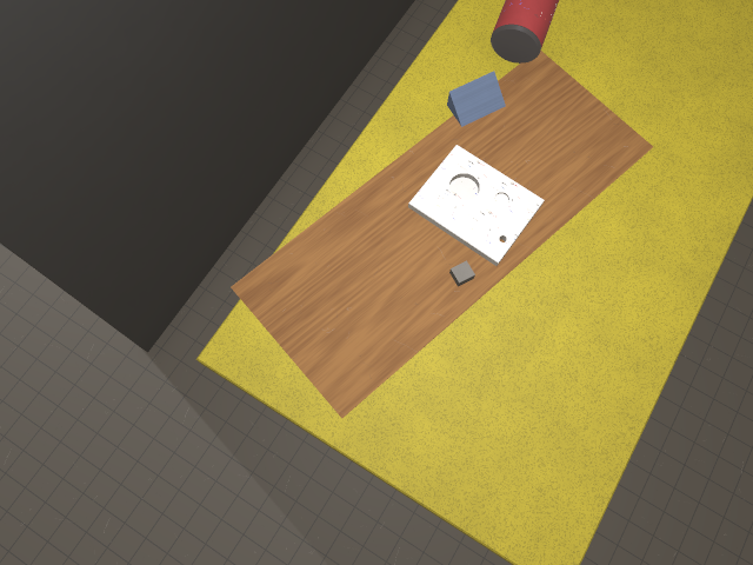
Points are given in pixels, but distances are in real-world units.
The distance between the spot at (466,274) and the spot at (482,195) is 0.118m.
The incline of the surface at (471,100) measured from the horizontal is 37°.
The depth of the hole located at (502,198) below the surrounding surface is 0.004m.
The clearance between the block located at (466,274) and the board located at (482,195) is 0.023m.
